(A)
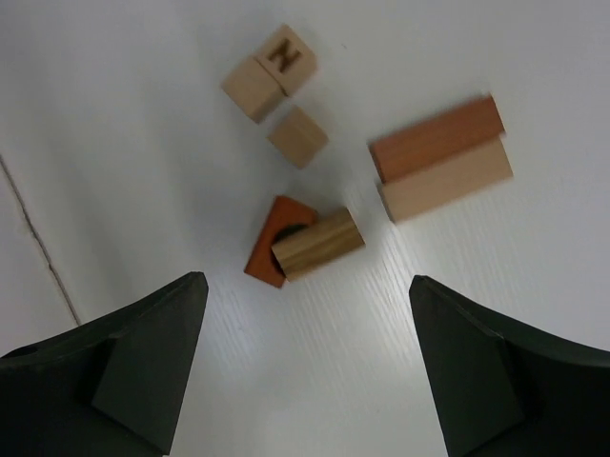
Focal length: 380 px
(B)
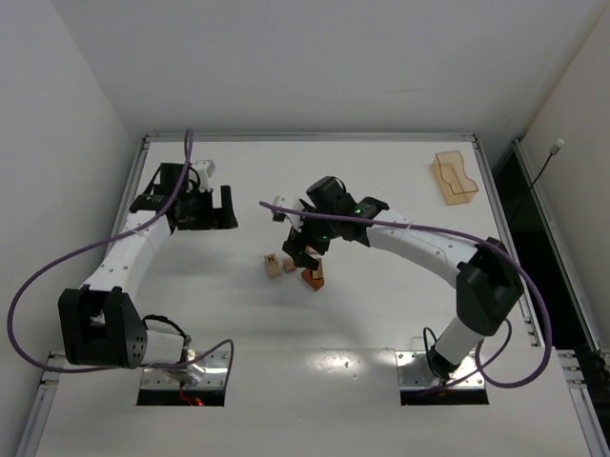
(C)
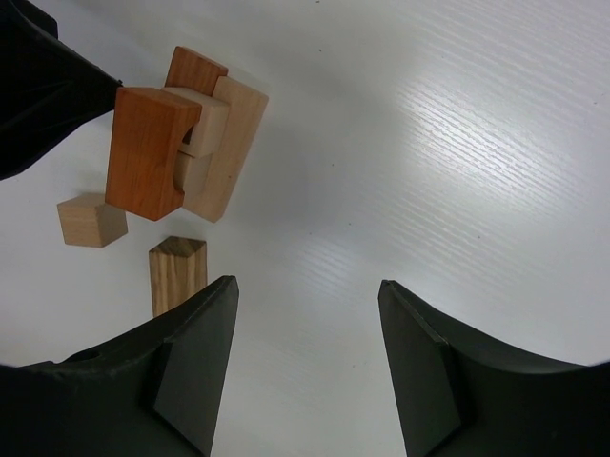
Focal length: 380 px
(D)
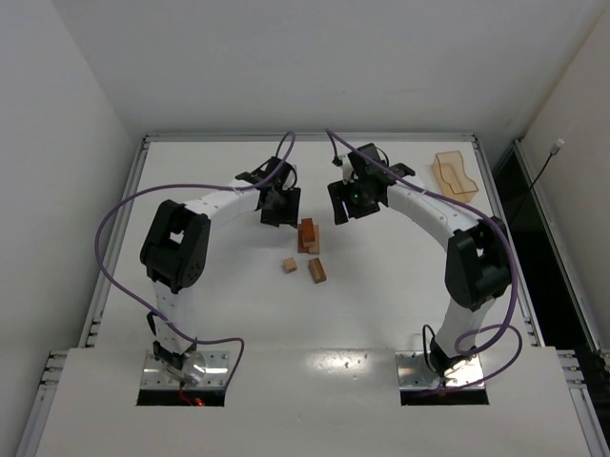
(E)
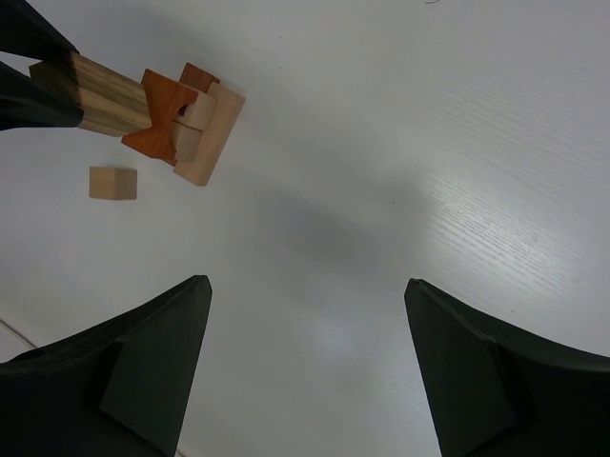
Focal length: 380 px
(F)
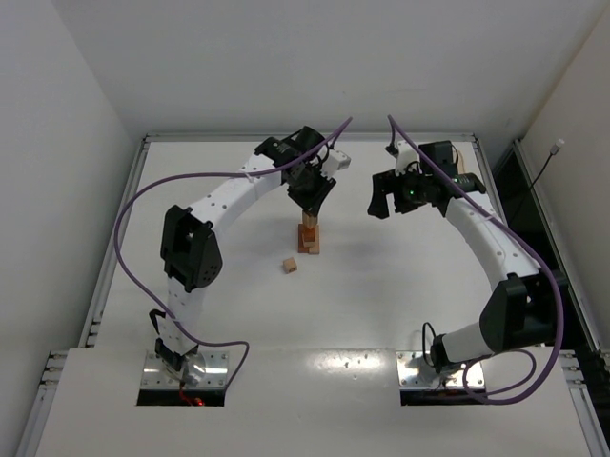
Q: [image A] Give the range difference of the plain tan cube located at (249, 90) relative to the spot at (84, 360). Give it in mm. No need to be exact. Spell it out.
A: one hundred seventy-five millimetres
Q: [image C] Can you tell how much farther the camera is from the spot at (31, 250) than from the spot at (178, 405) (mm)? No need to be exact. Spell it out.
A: two hundred nineteen millimetres
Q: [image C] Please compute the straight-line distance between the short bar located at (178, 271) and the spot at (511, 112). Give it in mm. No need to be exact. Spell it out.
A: two hundred twenty-nine millimetres
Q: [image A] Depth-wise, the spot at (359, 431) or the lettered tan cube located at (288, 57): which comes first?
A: the lettered tan cube located at (288, 57)
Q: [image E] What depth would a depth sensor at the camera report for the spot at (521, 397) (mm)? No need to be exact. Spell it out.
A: sixty-eight millimetres
